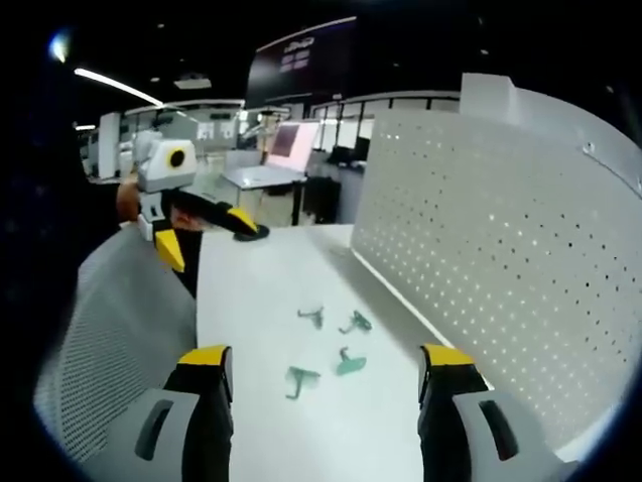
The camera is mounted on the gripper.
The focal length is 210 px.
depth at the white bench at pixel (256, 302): 35.3 centimetres.
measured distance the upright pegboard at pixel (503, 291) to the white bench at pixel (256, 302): 39.7 centimetres.
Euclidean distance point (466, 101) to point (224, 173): 289.9 centimetres.
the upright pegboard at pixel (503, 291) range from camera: 21.2 centimetres.
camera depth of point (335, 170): 270.3 centimetres.
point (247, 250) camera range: 50.1 centimetres.
